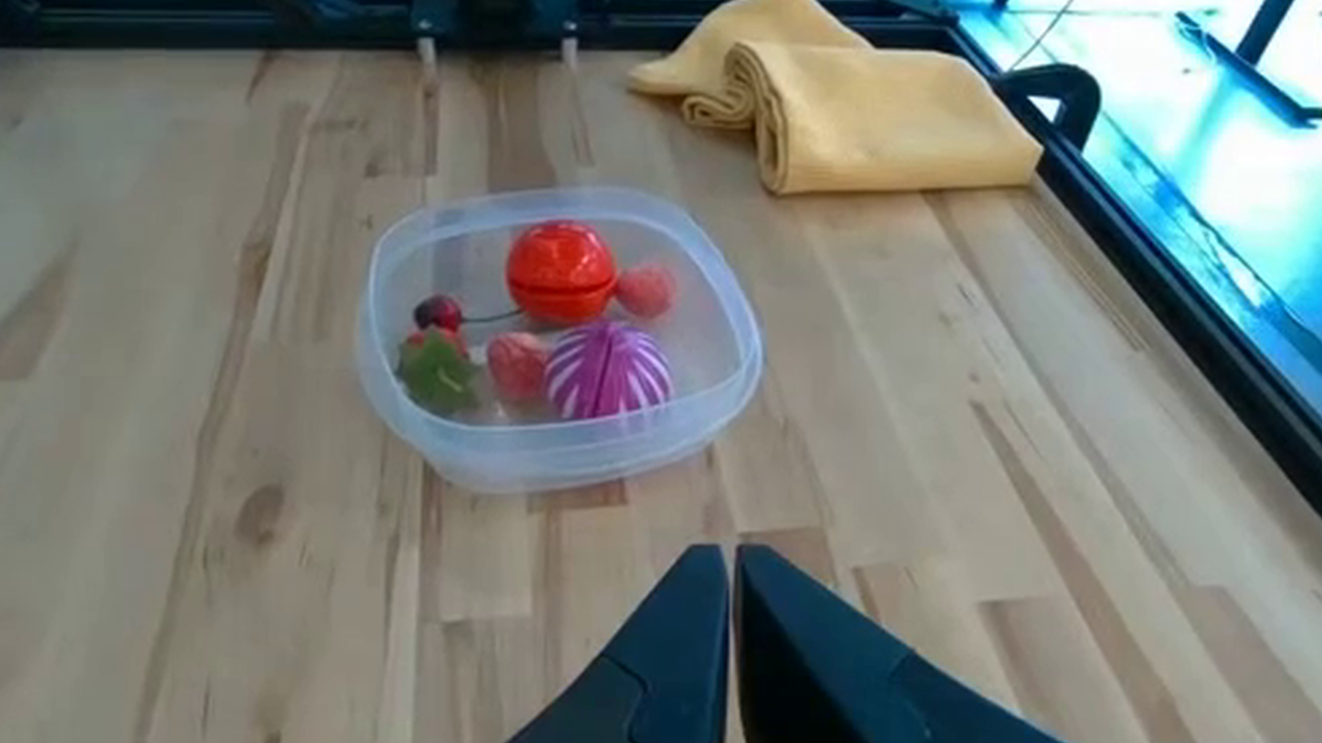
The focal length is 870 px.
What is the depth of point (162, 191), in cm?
50.8
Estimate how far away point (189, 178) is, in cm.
52.1
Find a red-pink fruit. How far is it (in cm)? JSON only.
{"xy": [516, 347], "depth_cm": 40.1}
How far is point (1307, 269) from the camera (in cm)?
221.4
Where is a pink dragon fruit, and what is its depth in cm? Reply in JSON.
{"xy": [604, 376], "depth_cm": 37.9}
